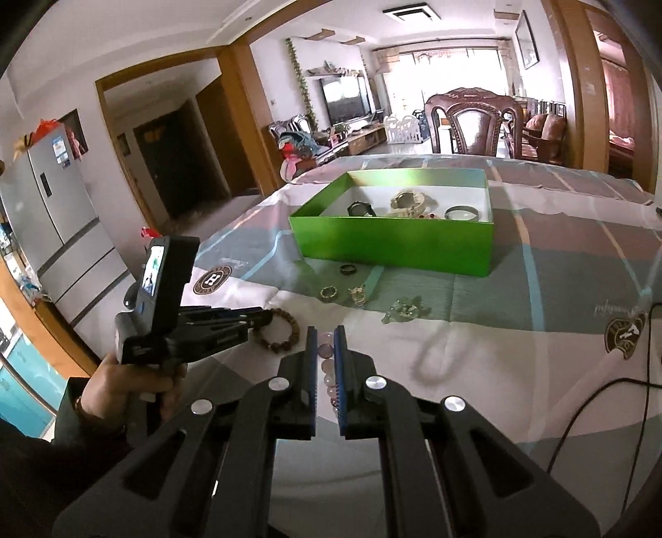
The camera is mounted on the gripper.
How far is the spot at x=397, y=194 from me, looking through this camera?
43.0cm.
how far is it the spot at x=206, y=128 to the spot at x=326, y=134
204.0cm.
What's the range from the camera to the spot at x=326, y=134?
339.3cm.
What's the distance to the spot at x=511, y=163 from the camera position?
54.4cm.
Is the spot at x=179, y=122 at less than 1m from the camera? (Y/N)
N.
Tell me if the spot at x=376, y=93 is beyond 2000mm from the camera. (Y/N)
Y.
